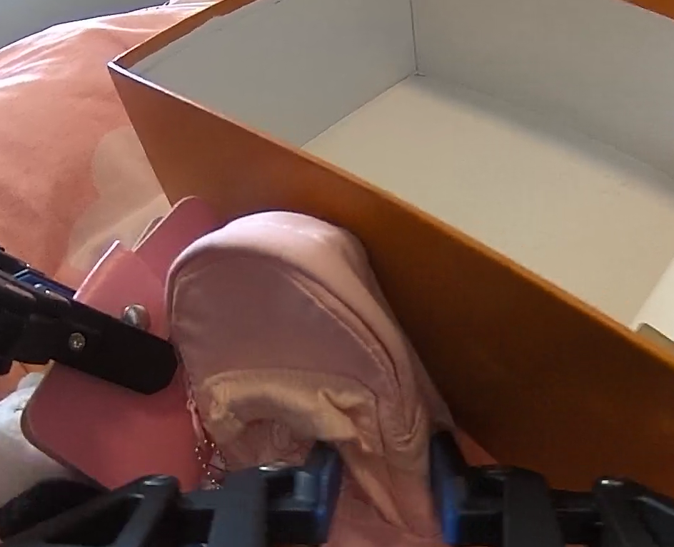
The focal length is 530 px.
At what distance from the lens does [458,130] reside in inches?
12.16

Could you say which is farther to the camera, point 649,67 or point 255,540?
point 649,67

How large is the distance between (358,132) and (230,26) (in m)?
0.109

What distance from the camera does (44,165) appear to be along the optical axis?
0.287 m

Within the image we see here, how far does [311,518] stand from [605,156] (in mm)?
267

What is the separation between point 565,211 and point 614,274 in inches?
1.80

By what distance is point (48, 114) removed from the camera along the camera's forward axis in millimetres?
295

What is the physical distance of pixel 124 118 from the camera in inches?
12.67

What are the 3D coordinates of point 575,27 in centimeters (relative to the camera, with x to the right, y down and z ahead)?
(12.6, -14.0, 25.1)

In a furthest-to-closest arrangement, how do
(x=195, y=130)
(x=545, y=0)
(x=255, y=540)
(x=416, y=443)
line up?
(x=545, y=0)
(x=195, y=130)
(x=416, y=443)
(x=255, y=540)

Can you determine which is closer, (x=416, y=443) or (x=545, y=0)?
(x=416, y=443)

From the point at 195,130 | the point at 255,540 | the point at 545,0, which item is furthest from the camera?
the point at 545,0

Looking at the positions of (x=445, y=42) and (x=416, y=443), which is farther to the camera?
(x=445, y=42)

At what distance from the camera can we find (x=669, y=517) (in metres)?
0.066

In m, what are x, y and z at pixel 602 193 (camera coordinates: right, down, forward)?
(0.138, -0.045, 0.253)

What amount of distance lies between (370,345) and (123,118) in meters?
0.280

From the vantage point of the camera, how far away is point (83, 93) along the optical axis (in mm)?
309

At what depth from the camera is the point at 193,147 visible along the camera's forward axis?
19.6cm

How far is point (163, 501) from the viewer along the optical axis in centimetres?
7.7

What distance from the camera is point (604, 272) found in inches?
8.70

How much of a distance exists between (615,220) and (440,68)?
6.51 inches

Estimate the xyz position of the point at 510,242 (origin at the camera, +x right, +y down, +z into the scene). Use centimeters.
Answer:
(8.2, -1.6, 24.4)

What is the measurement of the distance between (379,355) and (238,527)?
0.176ft
